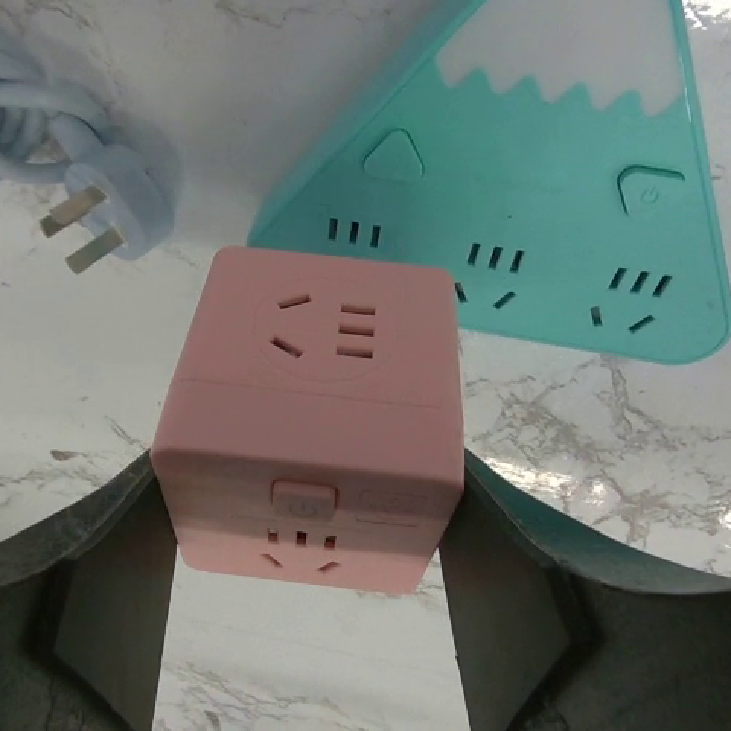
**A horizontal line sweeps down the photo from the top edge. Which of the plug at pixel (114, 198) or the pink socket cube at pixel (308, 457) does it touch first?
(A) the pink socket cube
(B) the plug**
B

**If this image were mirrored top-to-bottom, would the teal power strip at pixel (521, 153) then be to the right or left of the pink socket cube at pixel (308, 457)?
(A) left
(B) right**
B

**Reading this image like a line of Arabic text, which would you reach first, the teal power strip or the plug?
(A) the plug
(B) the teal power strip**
B

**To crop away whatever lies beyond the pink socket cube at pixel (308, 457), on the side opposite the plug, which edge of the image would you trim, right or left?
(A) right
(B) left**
A

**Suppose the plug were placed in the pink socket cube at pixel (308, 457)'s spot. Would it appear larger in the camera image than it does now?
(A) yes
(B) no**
A

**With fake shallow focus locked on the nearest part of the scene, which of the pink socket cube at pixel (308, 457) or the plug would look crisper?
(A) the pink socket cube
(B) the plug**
A

